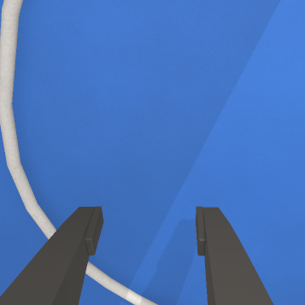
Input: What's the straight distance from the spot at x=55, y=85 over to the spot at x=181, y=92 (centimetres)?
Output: That's roughly 4 cm.
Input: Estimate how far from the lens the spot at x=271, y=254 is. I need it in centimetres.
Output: The camera is 13 cm from the spot at x=271, y=254.
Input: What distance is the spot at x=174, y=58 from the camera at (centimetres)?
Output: Looks like 10 cm.
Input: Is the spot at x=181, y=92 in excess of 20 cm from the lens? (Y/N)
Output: N
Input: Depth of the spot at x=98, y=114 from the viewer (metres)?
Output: Close to 0.11 m.
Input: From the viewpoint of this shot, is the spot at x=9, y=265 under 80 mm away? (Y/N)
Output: N
